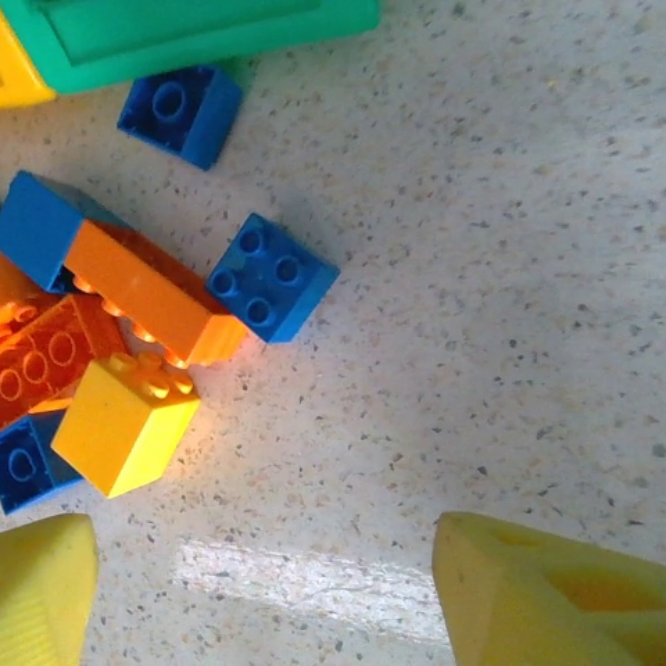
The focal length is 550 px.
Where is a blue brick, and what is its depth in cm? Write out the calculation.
Pixel: (268, 278)
Endpoints: (227, 251), (312, 312)
Apparent span = √((312 - 227)² + (312 - 251)²) = 105 px
True span ≈ 3.5 cm
Depth = focal length · true span / apparent span = 550 · 3.5 / 105 = 18.3 cm
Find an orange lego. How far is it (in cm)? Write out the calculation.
Pixel: (144, 285)
Endpoints: (78, 234), (229, 356)
Apparent span = √((229 - 78)² + (356 - 234)²) = 194 px
True span ≈ 6.9 cm
Depth = focal length · true span / apparent span = 550 · 6.9 / 194 = 19.6 cm
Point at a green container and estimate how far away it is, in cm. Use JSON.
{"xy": [85, 45], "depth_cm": 18.1}
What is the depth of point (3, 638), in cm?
6.1
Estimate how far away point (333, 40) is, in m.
0.186
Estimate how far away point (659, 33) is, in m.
0.148
